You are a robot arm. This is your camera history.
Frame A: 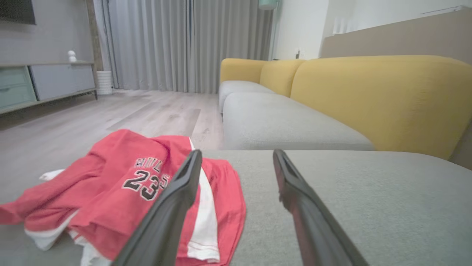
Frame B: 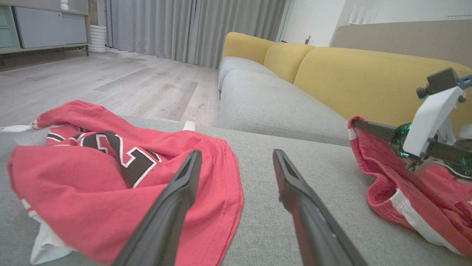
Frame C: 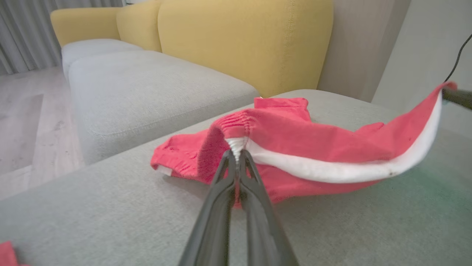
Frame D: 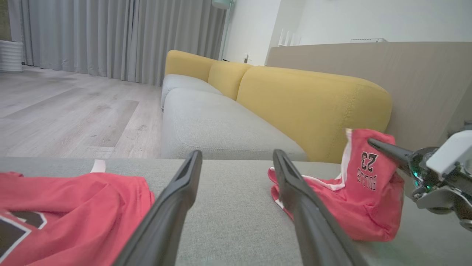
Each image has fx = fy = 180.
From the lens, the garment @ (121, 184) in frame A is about 0.19 meters away.
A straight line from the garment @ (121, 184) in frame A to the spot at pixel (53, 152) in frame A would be 1.36 meters long.
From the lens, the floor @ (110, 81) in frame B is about 1.61 meters away.
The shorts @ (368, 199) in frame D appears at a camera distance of 0.27 meters.
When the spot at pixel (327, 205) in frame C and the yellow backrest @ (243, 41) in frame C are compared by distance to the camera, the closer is the spot at pixel (327, 205) in frame C.
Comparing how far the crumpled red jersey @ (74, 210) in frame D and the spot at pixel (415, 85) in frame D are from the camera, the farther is the spot at pixel (415, 85) in frame D.
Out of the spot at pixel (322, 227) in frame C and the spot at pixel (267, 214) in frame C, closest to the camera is the spot at pixel (267, 214) in frame C.
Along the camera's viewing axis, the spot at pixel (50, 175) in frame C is 0.73 meters out.
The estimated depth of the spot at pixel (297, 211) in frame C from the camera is 0.18 meters.
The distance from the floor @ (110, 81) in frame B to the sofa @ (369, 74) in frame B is 1.95 meters.
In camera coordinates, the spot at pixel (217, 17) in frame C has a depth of 0.77 meters.
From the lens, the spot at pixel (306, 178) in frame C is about 0.13 meters away.
